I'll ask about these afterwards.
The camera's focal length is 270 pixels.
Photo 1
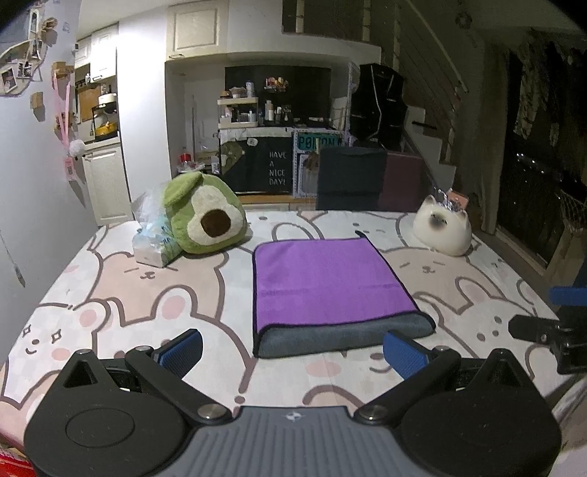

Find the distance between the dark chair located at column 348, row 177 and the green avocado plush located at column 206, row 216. About 98.0 cm.
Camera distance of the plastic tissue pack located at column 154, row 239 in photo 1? About 51.1 cm.
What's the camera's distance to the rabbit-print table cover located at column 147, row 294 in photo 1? About 46.5 cm.
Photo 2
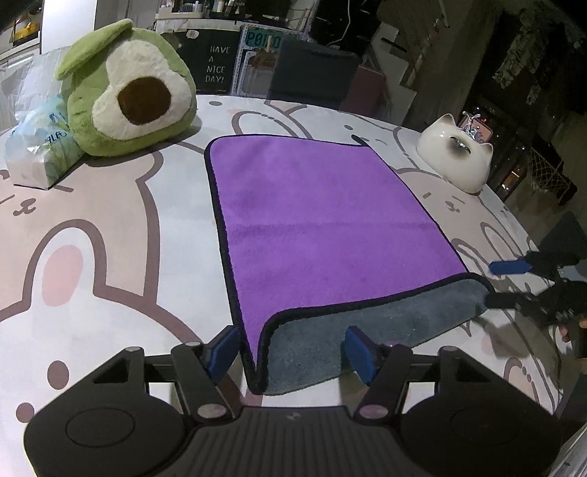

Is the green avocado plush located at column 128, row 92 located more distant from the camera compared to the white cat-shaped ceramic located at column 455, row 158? No.
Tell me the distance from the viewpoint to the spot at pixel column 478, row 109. About 196.9 cm.
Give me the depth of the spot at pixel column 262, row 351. About 16.0 cm.
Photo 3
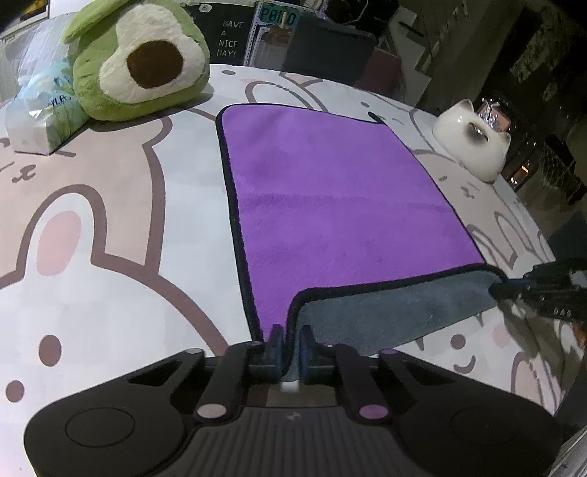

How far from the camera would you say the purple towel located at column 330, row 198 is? About 24.4 cm.
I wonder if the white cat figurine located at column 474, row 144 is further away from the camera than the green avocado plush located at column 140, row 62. Yes.
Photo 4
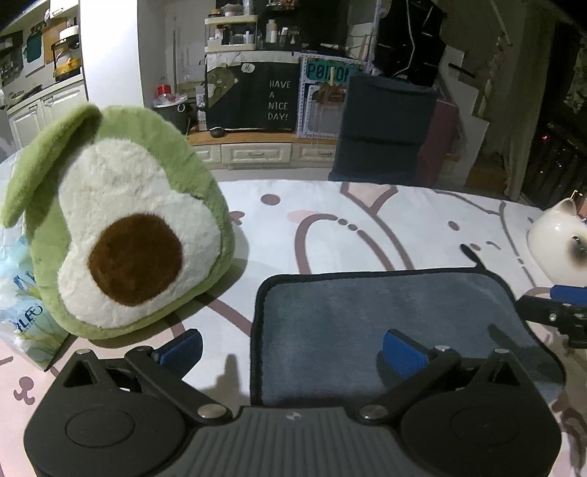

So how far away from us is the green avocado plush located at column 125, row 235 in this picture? About 15.5 cm.
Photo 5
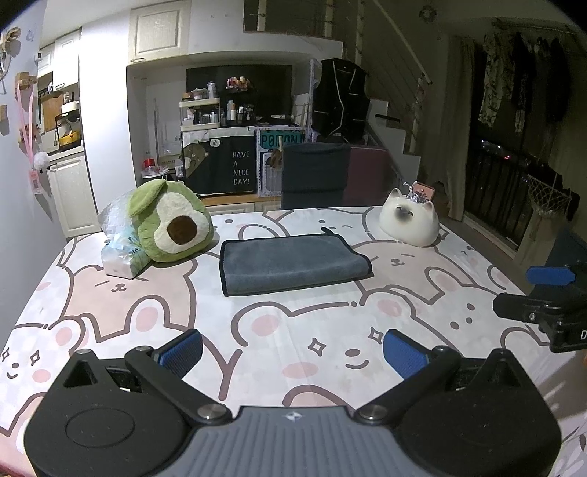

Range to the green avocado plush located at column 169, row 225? About 52.4 cm.
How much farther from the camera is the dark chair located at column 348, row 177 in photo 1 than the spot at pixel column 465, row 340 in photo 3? 112.0 cm.
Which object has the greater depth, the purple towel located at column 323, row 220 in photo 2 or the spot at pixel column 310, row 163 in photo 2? The spot at pixel column 310, row 163 in photo 2.
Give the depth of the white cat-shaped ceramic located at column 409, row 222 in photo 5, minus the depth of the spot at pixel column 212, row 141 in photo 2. 32.1 cm.
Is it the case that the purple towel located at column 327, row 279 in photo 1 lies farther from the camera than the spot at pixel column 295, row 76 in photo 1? No.
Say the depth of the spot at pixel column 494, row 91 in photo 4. About 140.0 cm.
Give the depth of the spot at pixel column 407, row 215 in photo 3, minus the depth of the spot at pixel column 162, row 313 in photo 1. -16.0 cm.
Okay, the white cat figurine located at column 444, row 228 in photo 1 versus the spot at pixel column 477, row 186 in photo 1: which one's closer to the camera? The white cat figurine located at column 444, row 228 in photo 1.
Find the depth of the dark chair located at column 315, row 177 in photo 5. About 136.4 cm.
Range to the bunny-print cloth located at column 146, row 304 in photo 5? About 44.7 cm.
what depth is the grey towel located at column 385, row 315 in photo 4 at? About 21.9 cm.
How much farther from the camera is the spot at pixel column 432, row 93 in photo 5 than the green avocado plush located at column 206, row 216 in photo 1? 165.5 cm.
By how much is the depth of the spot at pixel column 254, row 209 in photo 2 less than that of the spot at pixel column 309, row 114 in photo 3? 7.6 cm.
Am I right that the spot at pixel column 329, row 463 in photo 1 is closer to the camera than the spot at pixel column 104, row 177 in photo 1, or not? Yes.
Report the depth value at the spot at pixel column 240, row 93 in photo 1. About 181.8 cm.
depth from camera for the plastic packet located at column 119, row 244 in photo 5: About 47.7 cm.
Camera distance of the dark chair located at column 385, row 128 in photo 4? About 86.9 cm.
